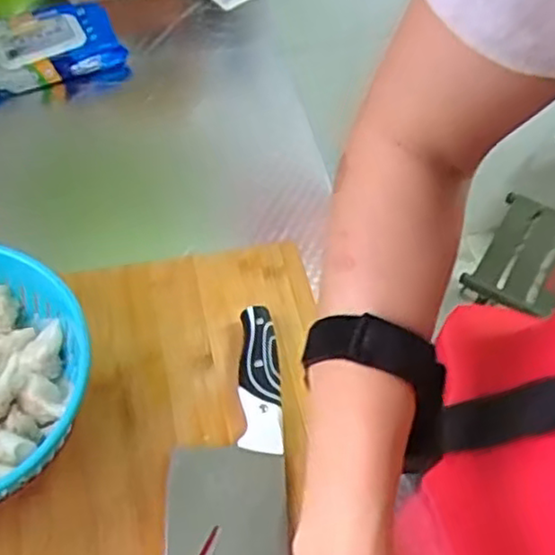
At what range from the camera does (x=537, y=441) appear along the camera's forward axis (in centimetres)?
34.2

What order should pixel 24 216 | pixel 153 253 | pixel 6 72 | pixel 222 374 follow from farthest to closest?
pixel 153 253 → pixel 24 216 → pixel 6 72 → pixel 222 374

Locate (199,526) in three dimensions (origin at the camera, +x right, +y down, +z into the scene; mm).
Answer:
(-57, 184, 491)

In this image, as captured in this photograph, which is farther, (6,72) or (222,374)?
(6,72)

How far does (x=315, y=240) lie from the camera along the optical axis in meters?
0.687

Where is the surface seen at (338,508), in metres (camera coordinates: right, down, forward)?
(0.027, 0.104, 0.302)

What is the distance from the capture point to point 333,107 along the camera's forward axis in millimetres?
1287

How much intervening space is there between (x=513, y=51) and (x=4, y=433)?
402mm

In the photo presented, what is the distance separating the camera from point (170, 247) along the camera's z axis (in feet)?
3.143

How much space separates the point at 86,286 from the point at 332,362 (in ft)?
1.127

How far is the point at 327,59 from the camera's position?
120.0 cm

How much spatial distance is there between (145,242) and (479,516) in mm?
650

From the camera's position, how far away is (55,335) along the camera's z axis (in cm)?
53.0

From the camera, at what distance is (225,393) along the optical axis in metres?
0.562

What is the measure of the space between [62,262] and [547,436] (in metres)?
0.721

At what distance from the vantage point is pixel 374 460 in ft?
0.990

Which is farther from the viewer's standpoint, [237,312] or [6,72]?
[6,72]

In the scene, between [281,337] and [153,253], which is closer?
[281,337]

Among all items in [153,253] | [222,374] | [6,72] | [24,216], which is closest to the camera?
[222,374]

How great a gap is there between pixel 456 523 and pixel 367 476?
0.165m

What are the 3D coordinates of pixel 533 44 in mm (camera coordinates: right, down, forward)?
(84, -75, 237)

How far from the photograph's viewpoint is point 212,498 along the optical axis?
0.500 m

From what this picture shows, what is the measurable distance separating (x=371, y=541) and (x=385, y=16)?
1.079 metres
